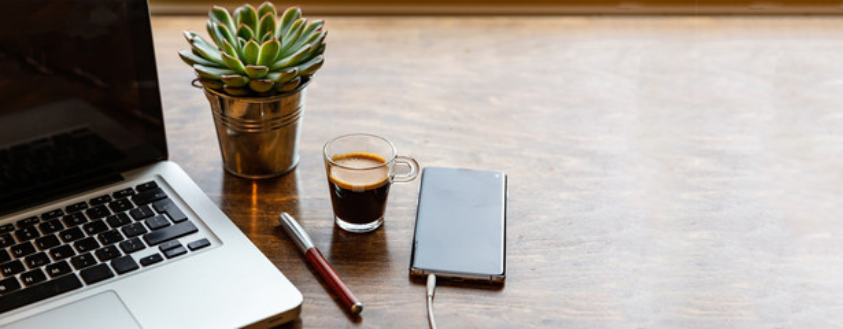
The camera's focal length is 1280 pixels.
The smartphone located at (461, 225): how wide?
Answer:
8 cm
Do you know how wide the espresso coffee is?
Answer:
5 cm
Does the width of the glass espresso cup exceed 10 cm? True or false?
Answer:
False
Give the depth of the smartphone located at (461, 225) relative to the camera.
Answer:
112 cm
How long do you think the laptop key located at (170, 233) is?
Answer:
4 cm
